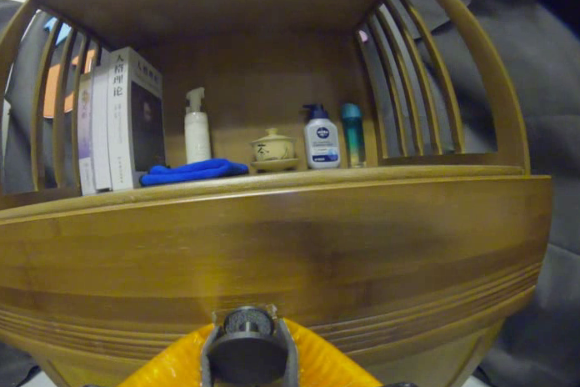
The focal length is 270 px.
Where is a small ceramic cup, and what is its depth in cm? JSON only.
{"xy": [272, 148], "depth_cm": 41.3}
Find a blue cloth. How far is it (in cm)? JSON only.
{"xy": [209, 168], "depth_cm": 35.9}
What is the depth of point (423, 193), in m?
0.150
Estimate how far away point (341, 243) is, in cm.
15.4
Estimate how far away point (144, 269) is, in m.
0.158
